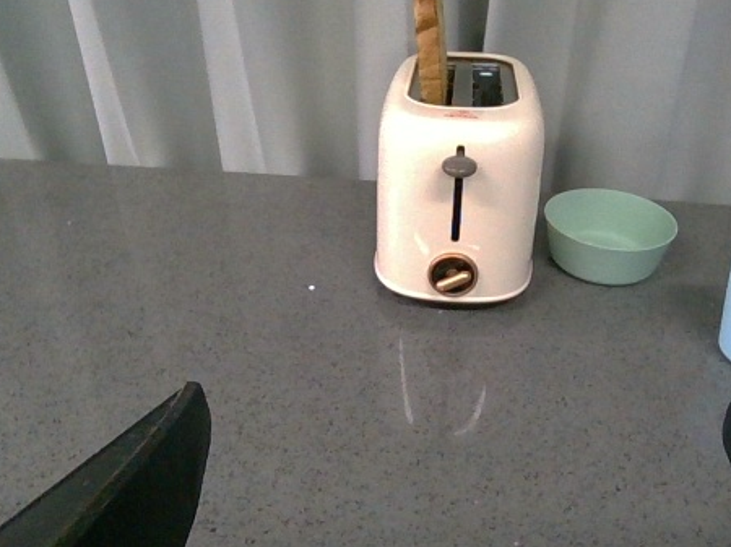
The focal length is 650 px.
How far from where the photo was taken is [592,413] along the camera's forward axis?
1.439 feet

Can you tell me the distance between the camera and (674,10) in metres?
0.61

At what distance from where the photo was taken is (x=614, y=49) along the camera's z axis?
2.135ft

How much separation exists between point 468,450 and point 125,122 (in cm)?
57.8

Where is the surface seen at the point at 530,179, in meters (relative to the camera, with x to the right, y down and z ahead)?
(0.124, -0.071, 0.480)

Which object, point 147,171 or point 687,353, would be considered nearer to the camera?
point 687,353

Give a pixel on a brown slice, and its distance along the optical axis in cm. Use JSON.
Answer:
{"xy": [429, 38], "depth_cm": 50.1}

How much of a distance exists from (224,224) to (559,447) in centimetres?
42.0

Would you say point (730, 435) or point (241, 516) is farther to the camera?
point (241, 516)

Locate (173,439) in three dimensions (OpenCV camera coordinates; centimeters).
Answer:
(-2.6, 2.2, 8.8)

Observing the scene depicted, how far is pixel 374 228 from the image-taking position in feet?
2.21

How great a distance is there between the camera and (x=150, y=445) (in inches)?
3.31

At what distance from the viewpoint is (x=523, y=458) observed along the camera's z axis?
1.332ft

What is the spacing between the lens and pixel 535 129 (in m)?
0.47

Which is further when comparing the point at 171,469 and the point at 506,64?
the point at 506,64

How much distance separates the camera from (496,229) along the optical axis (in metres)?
0.49

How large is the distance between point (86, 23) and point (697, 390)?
693mm

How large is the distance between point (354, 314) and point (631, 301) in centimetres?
24.1
